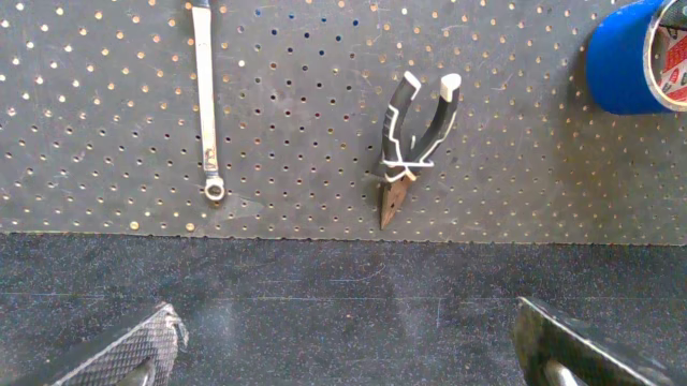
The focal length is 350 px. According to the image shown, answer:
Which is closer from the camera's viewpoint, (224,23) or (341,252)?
(224,23)

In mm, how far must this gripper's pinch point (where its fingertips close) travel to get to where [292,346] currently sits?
186

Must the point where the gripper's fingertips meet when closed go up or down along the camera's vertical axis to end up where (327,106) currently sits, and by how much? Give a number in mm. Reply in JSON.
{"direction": "up", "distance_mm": 117}

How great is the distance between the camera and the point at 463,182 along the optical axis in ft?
1.194

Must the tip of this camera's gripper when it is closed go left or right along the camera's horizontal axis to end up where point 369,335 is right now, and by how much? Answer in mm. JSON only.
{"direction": "right", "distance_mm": 27}

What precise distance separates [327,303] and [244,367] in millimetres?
84

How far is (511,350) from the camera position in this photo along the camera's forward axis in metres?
0.280

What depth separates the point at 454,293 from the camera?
1.066 ft

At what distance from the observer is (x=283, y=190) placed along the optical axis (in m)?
0.351

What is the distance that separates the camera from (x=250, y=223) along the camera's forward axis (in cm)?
36.2

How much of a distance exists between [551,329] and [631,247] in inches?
18.16

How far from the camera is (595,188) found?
15.04 inches

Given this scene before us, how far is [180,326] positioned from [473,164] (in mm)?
306

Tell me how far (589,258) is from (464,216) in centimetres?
16.1

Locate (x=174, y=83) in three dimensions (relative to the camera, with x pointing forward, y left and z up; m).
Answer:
(0.304, 0.142, 0.098)

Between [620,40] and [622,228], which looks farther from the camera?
[622,228]

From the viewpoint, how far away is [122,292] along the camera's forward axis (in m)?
0.288

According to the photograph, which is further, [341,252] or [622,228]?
[622,228]

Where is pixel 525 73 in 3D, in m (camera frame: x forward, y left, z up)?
(0.325, -0.178, 0.114)

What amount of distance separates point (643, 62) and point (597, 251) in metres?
0.231

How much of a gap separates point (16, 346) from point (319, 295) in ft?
0.715

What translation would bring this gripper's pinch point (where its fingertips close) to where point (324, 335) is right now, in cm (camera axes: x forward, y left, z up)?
(17.6, 0.9, -7.5)

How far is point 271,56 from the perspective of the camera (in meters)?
0.302

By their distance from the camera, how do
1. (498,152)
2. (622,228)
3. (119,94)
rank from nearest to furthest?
(119,94) → (498,152) → (622,228)

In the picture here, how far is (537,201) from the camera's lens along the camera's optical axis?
0.381 m

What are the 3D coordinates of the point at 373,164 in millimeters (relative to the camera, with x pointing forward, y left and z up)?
(348, -37, 29)

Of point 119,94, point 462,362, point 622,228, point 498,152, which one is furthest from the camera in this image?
point 622,228
